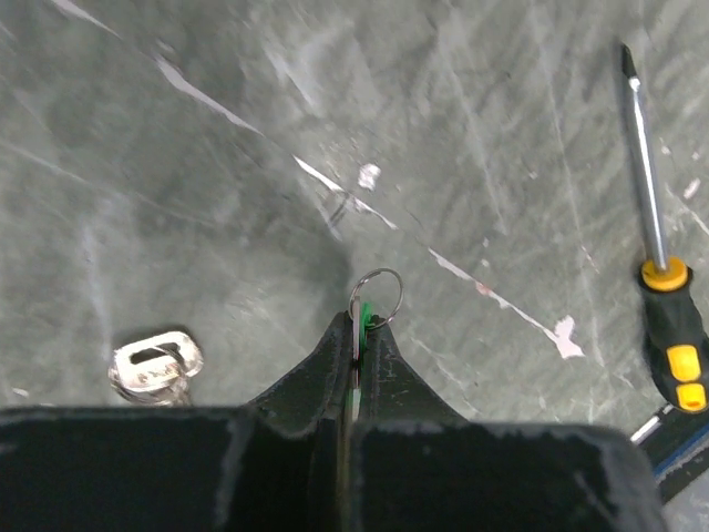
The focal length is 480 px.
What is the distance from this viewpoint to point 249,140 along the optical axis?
0.13 meters

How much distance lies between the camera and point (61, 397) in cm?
15.8

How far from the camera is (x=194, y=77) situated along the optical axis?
121 mm

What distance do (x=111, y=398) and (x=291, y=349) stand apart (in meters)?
0.06

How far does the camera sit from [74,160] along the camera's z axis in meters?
0.12

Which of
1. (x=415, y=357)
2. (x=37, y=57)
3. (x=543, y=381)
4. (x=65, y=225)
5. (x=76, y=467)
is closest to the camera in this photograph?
(x=76, y=467)

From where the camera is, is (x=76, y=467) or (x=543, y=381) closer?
(x=76, y=467)

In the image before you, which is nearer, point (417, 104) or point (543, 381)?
point (417, 104)

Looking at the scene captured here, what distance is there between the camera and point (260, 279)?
155 mm

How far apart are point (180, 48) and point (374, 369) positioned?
8.8cm

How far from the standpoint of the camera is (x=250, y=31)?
11.9 cm

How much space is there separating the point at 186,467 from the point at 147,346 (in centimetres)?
13.4

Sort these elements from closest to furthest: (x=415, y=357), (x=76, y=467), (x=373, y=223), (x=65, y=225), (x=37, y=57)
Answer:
(x=76, y=467)
(x=37, y=57)
(x=65, y=225)
(x=373, y=223)
(x=415, y=357)

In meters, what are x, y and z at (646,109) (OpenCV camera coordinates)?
(0.102, -0.054, 0.159)

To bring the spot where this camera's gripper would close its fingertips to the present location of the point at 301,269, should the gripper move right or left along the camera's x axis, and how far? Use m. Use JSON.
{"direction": "left", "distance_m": 0.021}

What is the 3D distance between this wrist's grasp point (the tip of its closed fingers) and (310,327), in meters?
0.03

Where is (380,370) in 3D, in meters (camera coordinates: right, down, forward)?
(0.006, 0.021, 0.097)

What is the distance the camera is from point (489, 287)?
0.18 metres

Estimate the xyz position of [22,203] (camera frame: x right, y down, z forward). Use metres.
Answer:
(-0.083, -0.016, 0.125)

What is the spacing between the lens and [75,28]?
0.359 feet

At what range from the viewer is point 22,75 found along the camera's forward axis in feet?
0.37

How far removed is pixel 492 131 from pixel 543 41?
0.096 ft

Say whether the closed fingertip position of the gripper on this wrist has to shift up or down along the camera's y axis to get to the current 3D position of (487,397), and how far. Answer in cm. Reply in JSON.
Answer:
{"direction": "down", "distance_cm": 4.4}

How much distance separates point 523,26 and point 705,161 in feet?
0.35

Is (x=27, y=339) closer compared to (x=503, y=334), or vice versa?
(x=27, y=339)

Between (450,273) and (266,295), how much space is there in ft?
0.22

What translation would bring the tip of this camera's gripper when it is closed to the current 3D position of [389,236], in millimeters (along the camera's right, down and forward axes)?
(8, -28, 11)
